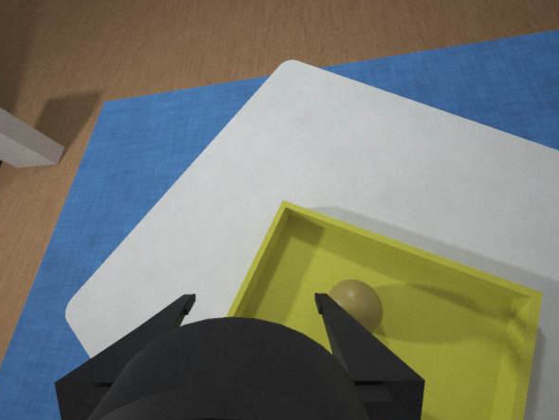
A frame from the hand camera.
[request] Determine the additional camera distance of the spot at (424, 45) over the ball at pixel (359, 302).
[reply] 1000 mm
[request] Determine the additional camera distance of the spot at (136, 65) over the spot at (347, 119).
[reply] 1306 mm
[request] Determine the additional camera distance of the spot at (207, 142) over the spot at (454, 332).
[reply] 119 mm
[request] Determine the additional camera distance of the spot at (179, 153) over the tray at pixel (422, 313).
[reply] 114 mm
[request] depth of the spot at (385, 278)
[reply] 209 mm
